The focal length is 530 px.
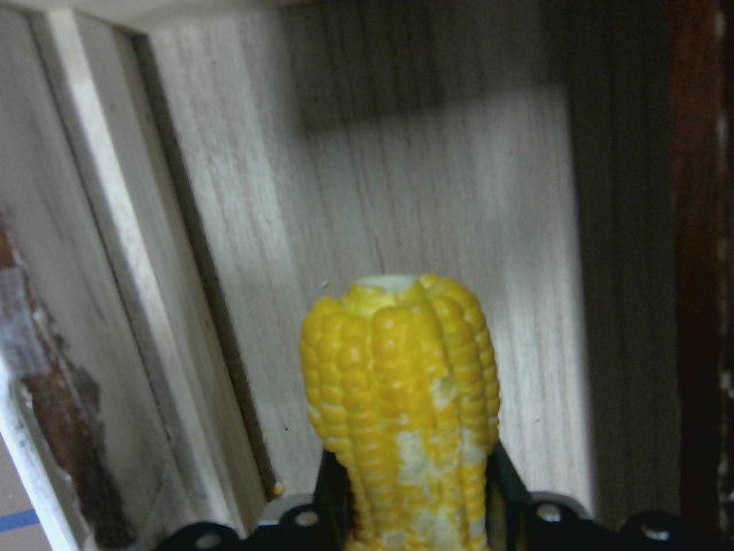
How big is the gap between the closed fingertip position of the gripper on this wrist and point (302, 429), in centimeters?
4.8

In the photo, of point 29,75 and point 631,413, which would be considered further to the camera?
point 631,413

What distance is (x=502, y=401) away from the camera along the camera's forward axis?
19.3 cm

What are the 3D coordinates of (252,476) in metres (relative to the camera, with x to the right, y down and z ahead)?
(-0.040, 0.069, 0.183)

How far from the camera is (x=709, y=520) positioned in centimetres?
10.8

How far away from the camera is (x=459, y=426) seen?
128mm

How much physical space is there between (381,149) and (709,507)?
124 millimetres

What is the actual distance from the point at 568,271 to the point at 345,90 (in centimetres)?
9.5

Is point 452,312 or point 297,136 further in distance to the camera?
point 297,136

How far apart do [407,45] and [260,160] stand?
5.6 centimetres

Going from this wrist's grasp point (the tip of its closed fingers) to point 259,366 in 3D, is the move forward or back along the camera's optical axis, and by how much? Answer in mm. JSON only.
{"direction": "forward", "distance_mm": 23}

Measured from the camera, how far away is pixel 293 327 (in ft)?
0.593

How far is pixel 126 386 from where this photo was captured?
0.396 feet

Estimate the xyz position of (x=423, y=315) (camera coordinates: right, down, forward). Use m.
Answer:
(0.012, 0.009, 0.124)

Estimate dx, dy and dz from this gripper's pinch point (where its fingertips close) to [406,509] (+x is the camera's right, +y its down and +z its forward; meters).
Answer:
(-0.004, -0.001, -0.030)

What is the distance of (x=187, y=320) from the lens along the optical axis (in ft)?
0.490

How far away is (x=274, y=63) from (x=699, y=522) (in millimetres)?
158

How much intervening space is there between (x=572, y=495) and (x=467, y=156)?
0.137 meters

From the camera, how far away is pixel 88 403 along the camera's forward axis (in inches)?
4.07

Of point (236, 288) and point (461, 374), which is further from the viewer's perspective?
point (236, 288)

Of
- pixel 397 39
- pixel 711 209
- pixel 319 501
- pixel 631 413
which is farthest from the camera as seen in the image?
pixel 631 413

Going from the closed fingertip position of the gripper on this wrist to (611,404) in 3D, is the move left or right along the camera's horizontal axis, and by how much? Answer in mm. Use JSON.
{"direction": "right", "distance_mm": 77}

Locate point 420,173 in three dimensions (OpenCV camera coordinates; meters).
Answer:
(0.016, -0.033, 0.170)

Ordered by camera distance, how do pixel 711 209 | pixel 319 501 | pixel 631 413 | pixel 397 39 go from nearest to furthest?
pixel 711 209, pixel 319 501, pixel 397 39, pixel 631 413

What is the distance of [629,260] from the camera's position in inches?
7.22

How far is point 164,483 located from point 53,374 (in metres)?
0.047

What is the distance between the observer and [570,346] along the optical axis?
0.622ft
